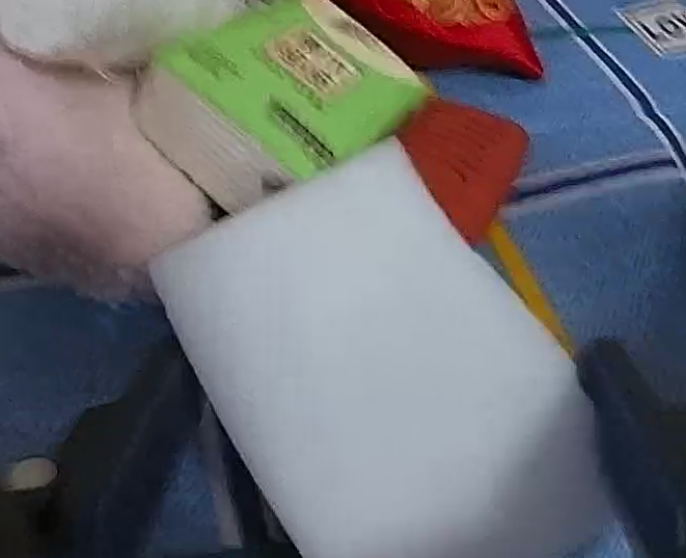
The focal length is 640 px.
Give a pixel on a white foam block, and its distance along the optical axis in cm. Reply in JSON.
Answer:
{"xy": [379, 398], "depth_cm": 10.5}

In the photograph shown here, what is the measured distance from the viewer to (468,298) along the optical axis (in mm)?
112

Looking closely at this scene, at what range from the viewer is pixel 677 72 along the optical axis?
8.68 inches

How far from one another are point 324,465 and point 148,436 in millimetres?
29

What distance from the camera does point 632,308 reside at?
6.03 inches

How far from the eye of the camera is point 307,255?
111mm

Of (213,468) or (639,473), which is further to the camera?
(213,468)

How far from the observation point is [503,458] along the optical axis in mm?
103

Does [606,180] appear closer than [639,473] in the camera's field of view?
No

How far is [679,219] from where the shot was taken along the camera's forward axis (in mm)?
173

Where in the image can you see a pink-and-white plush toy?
(57, 45)

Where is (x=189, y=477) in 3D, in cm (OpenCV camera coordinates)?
(-3.1, 4.0, 12.1)

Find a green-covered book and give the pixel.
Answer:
[291, 97]

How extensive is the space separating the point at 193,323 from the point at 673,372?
0.371ft

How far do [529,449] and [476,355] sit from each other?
0.019 metres

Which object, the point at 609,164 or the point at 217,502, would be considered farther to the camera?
the point at 609,164

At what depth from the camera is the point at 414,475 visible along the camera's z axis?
102 mm

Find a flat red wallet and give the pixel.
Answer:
(467, 164)

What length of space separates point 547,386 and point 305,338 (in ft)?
0.140

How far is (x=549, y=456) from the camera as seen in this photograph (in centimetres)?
10.4

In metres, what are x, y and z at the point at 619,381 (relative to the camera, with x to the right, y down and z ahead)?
(0.045, 0.018, 0.098)
